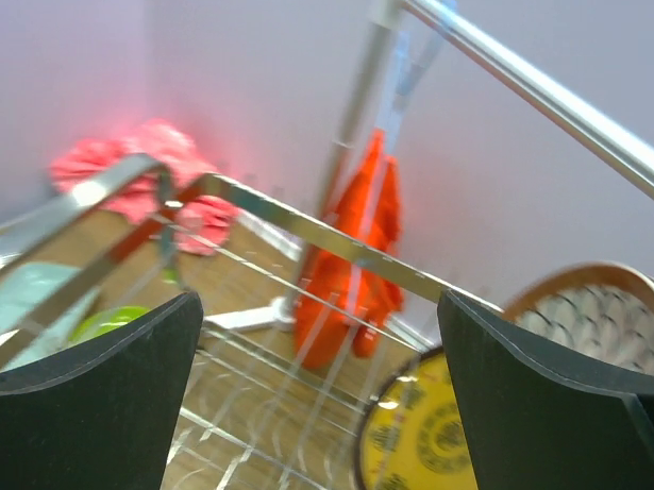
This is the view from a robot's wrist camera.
Find the distance between the spot at pixel column 341, row 47 and the camera.
A) 99.9cm
B) 162.5cm
C) 37.8cm
D) 61.4cm
D) 61.4cm
Find the distance between the spot at pixel column 102, row 243 and the camera.
A) 76.9cm
B) 42.6cm
A) 76.9cm
Find the distance between the spot at pixel column 110, row 75 and the camera.
A) 43.3cm
B) 80.6cm
B) 80.6cm
